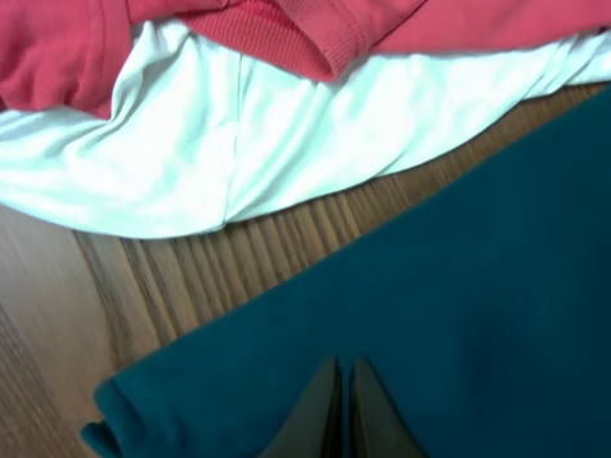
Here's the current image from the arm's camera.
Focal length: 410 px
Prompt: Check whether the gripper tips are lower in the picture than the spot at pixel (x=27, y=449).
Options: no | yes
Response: no

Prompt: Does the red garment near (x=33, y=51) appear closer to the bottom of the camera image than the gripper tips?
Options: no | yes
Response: no

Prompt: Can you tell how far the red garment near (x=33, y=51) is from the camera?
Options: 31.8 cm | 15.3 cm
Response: 15.3 cm

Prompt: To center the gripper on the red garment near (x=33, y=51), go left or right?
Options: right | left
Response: left

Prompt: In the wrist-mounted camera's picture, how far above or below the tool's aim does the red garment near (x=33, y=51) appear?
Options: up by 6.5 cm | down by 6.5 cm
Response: up by 6.5 cm

